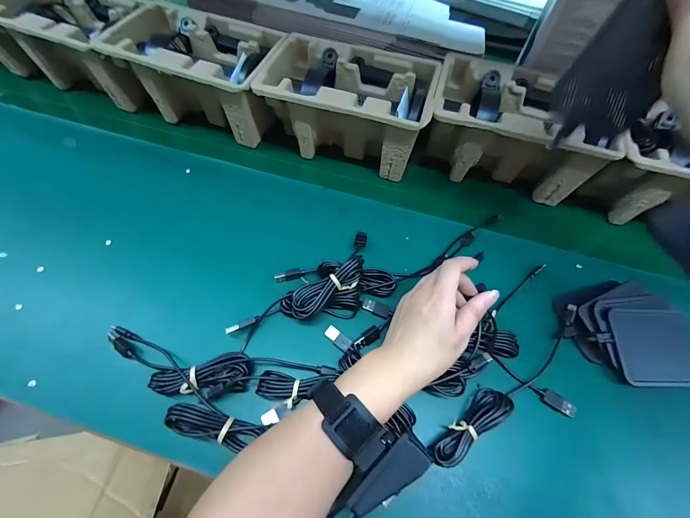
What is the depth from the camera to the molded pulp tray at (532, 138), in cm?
43.4
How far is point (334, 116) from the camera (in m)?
0.397
